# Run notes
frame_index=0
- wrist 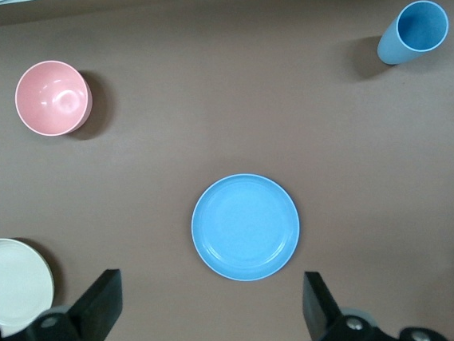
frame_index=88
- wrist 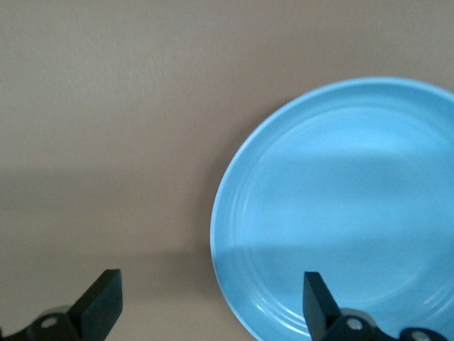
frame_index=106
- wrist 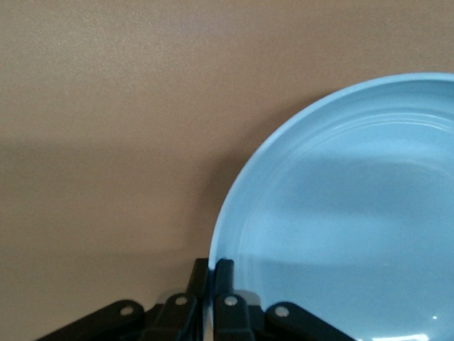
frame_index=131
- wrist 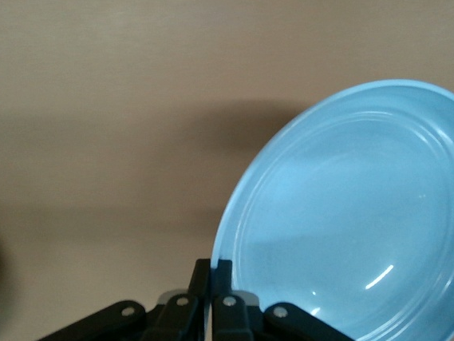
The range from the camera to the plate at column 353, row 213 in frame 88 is 21.0 cm.
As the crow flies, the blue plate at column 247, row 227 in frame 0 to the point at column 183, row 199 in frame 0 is 13.3 cm.
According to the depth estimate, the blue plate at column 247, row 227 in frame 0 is 58.6 cm from the camera.
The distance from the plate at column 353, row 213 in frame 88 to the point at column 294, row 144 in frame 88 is 6.4 cm.
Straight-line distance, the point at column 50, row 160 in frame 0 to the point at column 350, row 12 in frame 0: 64.9 cm.
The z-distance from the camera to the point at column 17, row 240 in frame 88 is 23.6 cm.
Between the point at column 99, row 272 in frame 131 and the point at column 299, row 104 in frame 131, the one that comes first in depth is the point at column 299, row 104 in frame 131.
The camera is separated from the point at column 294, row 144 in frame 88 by 20.3 cm.
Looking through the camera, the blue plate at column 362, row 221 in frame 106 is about 16.1 cm away.
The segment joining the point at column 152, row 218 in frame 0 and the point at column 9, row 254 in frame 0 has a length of 29.1 cm.
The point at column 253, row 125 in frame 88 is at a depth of 21.1 cm.
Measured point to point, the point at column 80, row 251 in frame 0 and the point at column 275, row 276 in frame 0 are 38.4 cm apart.
